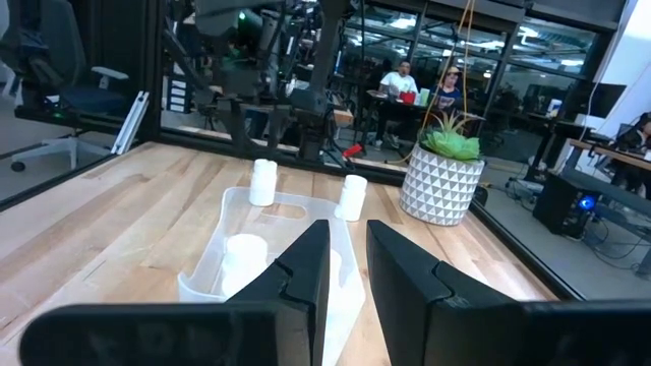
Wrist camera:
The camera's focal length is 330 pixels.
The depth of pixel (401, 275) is 0.075 m.
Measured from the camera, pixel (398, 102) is 3.473 m away.
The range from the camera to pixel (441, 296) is 0.061 m.
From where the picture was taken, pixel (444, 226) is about 0.612 m away.
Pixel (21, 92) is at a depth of 0.718 m.
